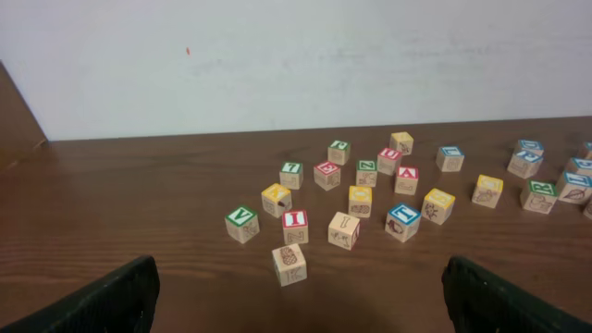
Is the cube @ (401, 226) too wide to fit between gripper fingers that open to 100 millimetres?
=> no
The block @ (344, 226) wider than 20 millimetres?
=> yes
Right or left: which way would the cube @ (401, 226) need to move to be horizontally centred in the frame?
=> left
